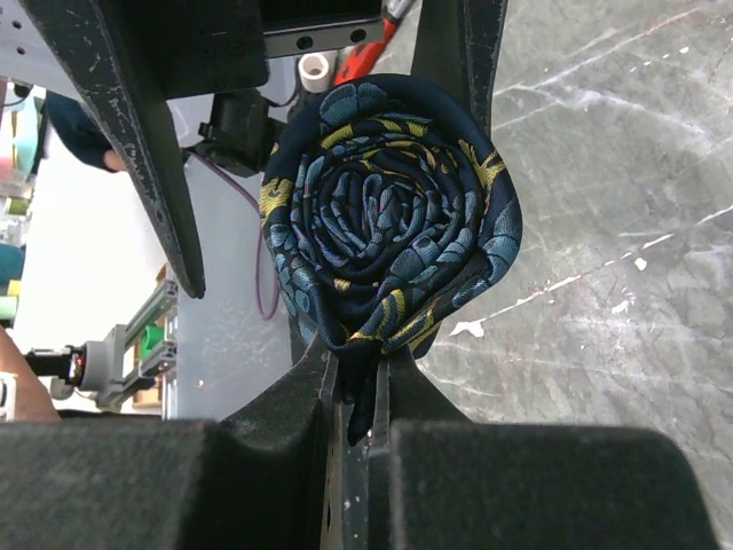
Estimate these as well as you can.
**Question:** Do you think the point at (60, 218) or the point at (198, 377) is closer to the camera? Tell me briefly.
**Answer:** It's the point at (198, 377).

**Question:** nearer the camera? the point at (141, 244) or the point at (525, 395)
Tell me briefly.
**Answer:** The point at (525, 395) is nearer.

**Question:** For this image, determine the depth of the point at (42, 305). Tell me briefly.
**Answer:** 2.316 m from the camera.

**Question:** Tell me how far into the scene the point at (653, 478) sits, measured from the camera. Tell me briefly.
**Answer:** 0.030 m from the camera.

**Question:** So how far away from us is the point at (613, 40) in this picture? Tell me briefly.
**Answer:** I'd say 0.319 m.

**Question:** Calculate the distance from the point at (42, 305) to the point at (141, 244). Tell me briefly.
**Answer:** roughly 0.531 m

